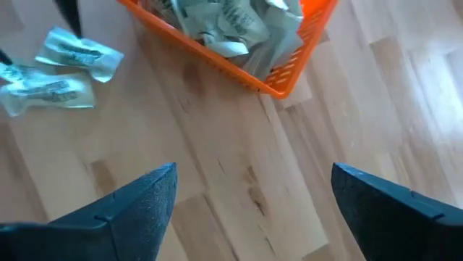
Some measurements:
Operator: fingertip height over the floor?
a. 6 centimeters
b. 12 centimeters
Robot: b. 12 centimeters
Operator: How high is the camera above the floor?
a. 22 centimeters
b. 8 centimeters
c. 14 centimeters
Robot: a. 22 centimeters
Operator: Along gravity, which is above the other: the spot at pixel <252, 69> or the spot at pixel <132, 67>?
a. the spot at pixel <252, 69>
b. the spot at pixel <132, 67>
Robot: a. the spot at pixel <252, 69>
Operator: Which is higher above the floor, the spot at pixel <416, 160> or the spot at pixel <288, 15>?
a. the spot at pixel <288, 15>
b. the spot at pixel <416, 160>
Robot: a. the spot at pixel <288, 15>
